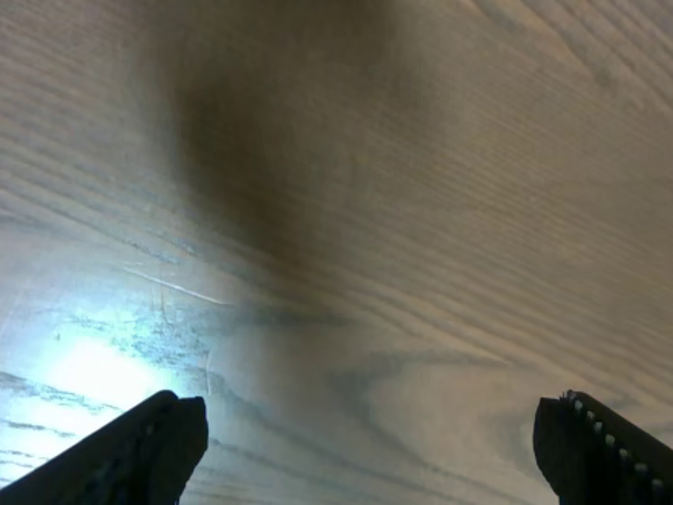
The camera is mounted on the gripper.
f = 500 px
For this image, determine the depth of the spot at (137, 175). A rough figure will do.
229 mm
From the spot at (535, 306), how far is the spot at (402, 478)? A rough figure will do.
128 mm
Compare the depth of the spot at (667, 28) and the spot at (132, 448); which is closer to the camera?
the spot at (132, 448)
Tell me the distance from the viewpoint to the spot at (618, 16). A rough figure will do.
292 mm
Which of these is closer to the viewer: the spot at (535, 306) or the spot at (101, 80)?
the spot at (101, 80)
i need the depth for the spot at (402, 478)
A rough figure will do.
283 mm
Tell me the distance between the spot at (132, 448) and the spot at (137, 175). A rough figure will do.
173 mm
